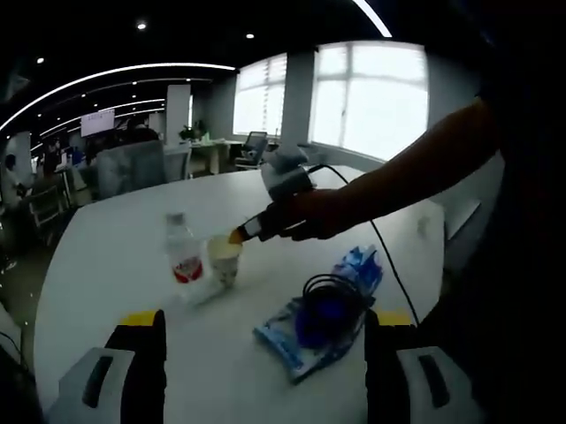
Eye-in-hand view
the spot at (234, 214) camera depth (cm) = 61.3
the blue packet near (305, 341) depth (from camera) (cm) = 25.3
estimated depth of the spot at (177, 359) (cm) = 20.5
